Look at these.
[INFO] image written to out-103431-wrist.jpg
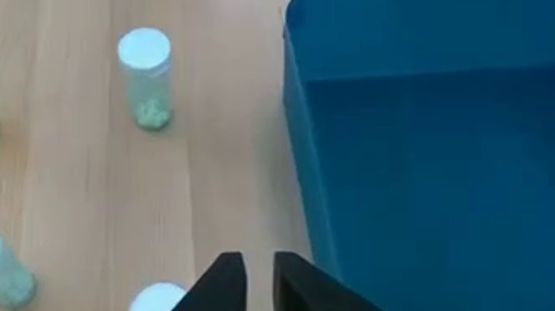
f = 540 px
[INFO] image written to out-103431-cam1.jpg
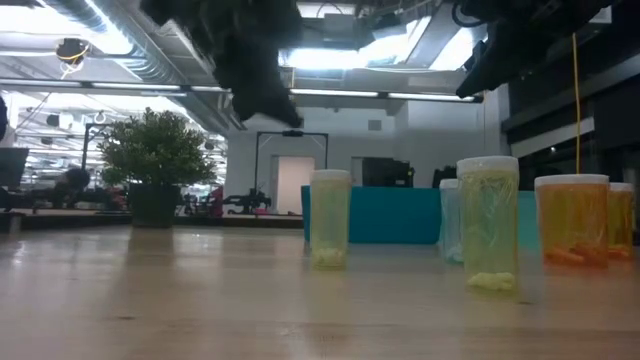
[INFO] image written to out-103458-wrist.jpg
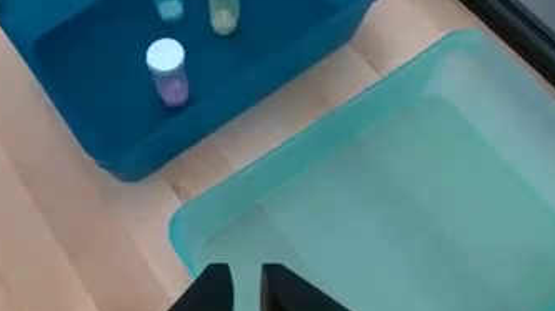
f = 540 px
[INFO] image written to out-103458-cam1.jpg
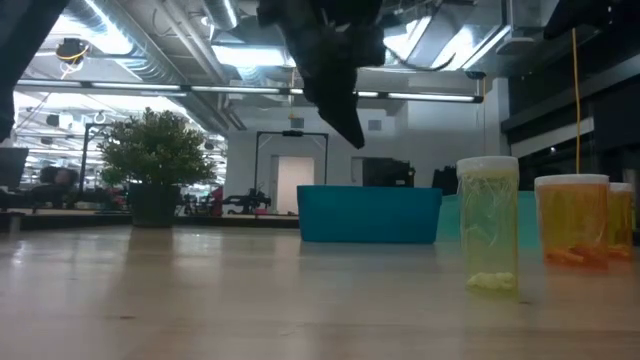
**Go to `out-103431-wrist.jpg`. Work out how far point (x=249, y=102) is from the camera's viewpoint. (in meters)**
Somewhere near 0.334 m.

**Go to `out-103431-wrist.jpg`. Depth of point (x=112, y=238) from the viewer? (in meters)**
That's 0.275 m.

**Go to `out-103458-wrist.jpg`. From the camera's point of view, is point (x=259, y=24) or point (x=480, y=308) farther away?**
Point (x=259, y=24), I'd say.

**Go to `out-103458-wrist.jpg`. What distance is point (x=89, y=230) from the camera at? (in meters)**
Roughly 0.381 m from the viewpoint.

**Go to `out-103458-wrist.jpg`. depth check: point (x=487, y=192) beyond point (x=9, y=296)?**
yes

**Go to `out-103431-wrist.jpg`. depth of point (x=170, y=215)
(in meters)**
0.288 m from the camera.

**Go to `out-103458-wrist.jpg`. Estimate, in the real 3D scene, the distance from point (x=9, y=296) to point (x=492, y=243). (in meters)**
That's roughly 0.343 m.

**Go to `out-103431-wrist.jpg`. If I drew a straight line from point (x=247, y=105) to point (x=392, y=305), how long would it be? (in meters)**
approx 0.142 m

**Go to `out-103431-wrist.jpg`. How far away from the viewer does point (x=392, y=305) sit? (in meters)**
0.279 m.

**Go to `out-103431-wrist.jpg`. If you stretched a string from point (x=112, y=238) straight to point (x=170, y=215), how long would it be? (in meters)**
Roughly 0.034 m.

